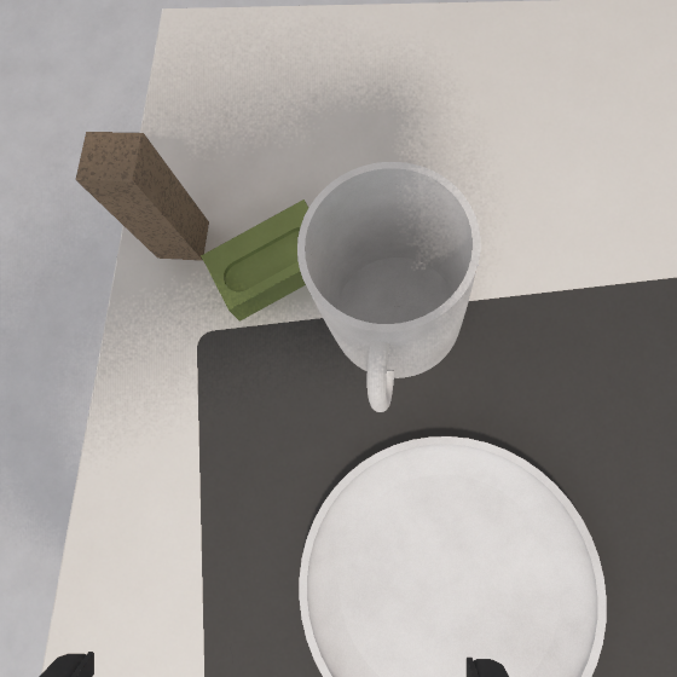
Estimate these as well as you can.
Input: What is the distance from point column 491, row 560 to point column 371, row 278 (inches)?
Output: about 7.7 inches
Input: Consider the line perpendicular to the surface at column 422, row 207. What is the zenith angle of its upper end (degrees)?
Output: about 90 degrees
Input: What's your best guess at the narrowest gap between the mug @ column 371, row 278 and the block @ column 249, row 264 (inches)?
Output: about 0.4 inches
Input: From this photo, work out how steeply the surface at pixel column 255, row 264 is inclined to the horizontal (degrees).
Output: about 0 degrees
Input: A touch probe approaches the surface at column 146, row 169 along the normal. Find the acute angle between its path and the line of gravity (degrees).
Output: about 90 degrees
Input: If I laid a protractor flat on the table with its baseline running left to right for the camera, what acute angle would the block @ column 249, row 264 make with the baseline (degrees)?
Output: about 28 degrees
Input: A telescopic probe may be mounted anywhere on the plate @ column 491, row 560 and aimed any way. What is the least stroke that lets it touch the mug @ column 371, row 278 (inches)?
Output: about 1.1 inches
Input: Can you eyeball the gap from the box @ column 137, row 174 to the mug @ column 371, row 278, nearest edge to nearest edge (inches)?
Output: about 4.0 inches
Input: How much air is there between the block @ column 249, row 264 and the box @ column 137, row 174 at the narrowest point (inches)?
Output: about 0.4 inches
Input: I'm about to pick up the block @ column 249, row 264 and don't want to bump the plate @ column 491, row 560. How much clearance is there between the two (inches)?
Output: about 5.0 inches
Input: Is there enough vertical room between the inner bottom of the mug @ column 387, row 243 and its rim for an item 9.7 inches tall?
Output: no
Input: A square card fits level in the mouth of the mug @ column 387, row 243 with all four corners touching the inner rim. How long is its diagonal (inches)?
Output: about 3.3 inches
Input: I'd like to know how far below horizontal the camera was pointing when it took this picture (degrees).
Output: about 74 degrees
